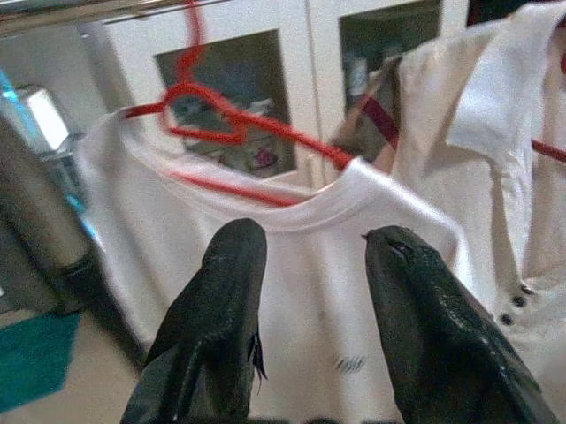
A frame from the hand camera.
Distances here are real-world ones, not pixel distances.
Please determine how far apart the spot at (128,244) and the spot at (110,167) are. 3.0 inches
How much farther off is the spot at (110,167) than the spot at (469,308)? 9.4 inches
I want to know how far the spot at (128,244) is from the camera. 13.3 inches
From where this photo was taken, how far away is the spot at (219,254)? 3.1 inches
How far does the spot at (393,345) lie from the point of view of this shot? 3.1 inches
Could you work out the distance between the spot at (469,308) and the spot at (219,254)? 2.0 inches
